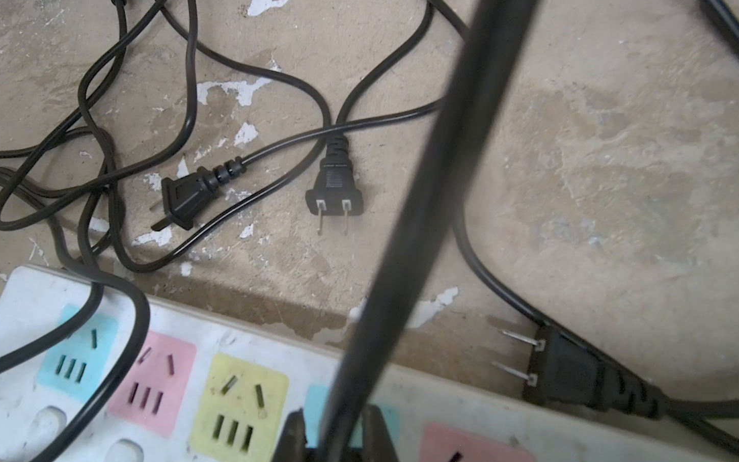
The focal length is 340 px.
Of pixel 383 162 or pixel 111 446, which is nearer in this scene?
pixel 111 446

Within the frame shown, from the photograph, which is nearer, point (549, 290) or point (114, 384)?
point (114, 384)

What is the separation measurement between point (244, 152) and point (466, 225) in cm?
12.9

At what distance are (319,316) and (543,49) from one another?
17.4cm

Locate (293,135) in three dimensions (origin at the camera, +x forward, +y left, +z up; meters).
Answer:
(0.197, 0.046, 0.052)

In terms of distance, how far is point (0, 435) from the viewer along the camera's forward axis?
0.426 ft

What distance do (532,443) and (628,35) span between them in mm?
187

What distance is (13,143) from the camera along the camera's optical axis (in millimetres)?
224

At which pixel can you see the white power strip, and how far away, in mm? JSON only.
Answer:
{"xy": [175, 406], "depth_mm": 127}

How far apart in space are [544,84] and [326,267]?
5.51 inches

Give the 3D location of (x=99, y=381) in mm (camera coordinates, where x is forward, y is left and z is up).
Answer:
(133, 117, -61)

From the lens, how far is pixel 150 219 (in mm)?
190

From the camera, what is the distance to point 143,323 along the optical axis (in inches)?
4.71

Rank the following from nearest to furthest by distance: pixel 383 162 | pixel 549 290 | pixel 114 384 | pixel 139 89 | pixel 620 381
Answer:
pixel 114 384 → pixel 620 381 → pixel 549 290 → pixel 383 162 → pixel 139 89

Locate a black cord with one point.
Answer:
[435,168]

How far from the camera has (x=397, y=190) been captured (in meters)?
0.18

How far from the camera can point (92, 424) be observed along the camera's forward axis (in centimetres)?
12.8

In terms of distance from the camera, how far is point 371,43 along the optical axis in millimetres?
210

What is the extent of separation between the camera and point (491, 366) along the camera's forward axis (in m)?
0.15
